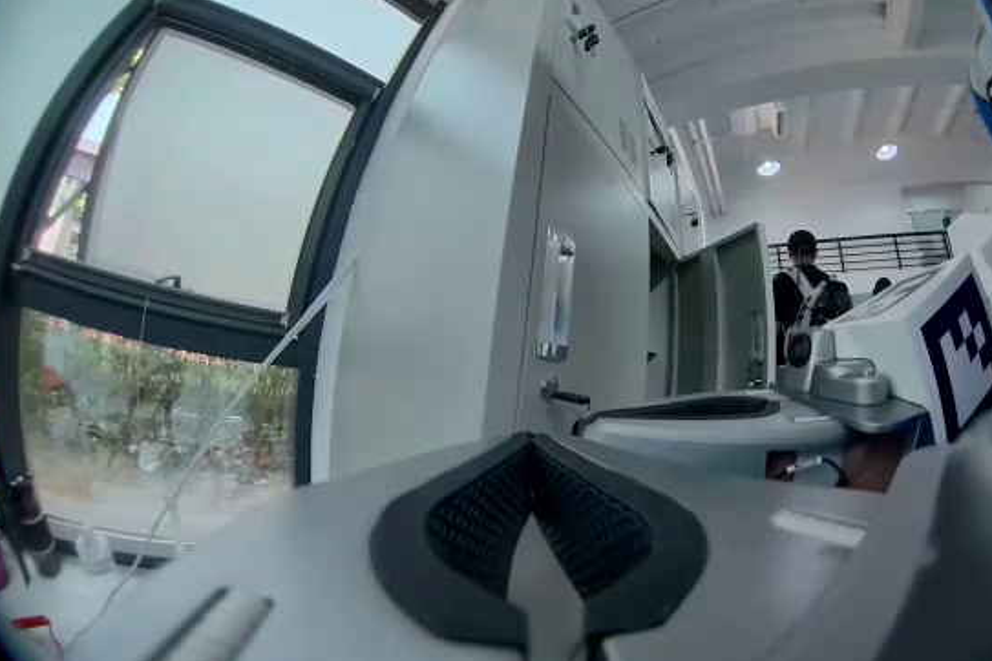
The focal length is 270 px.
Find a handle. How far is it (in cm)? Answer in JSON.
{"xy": [561, 249], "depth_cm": 23.8}
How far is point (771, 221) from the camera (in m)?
4.169
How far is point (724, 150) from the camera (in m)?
4.315
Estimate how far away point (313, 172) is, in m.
0.676
